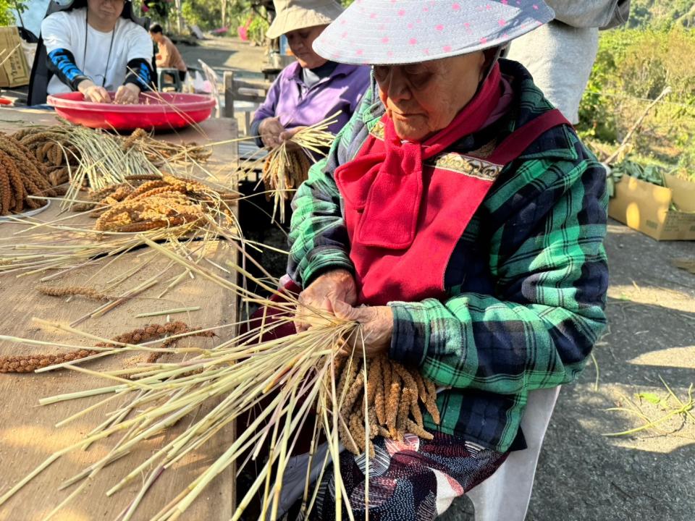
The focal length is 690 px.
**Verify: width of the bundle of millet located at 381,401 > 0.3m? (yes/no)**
No.

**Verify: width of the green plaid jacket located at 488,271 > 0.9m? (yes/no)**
No.

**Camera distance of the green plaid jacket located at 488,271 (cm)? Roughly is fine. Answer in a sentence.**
The green plaid jacket located at 488,271 is at a depth of 133cm.

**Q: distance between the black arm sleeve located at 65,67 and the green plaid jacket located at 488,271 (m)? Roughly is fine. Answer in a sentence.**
Measured in 3D, the distance from the black arm sleeve located at 65,67 to the green plaid jacket located at 488,271 is 1.91m.

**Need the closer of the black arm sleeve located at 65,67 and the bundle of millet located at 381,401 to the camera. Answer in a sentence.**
Weighing the black arm sleeve located at 65,67 against the bundle of millet located at 381,401 for camera distance, the nearer is the bundle of millet.

